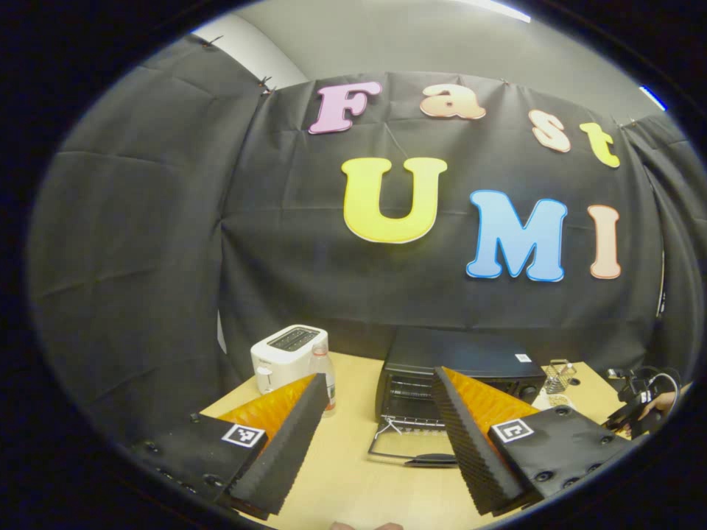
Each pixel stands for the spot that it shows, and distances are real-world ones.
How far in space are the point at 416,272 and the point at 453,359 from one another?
362mm

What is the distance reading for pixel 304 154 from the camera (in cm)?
83.8

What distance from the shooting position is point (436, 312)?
2.356ft

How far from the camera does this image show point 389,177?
761mm

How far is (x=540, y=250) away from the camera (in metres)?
0.595

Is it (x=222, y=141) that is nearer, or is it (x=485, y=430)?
(x=485, y=430)

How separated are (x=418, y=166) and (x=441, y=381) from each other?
2.534ft

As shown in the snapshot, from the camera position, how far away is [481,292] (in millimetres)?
670

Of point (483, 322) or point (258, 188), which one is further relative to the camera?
point (258, 188)

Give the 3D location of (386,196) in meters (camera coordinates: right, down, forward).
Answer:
(0.109, -0.265, 0.768)

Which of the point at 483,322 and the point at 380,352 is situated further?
the point at 380,352

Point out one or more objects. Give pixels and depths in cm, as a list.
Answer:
- small bottle (325, 366): 46.1 cm
- white toaster (286, 355): 49.6 cm
- electric oven (462, 364): 40.5 cm

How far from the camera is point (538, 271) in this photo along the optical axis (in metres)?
0.602

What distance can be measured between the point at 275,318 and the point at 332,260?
1.199 ft

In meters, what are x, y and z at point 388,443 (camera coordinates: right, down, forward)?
(0.066, 0.449, 0.373)

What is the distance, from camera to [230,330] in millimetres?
900

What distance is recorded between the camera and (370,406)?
52.0cm

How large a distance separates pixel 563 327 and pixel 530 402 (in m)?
0.471
